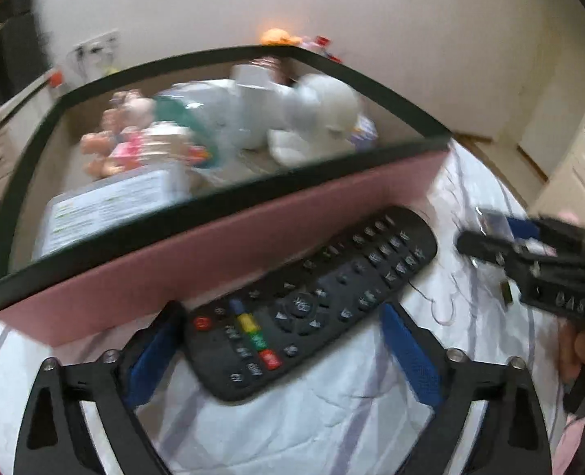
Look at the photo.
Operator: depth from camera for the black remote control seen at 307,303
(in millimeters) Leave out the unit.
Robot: 108
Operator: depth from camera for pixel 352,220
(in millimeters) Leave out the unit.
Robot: 136
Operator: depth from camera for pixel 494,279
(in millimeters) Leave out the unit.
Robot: 138
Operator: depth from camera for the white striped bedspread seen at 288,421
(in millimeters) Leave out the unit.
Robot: 85
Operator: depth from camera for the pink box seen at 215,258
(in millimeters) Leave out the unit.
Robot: 97
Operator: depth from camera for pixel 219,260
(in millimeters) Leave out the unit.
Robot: 99
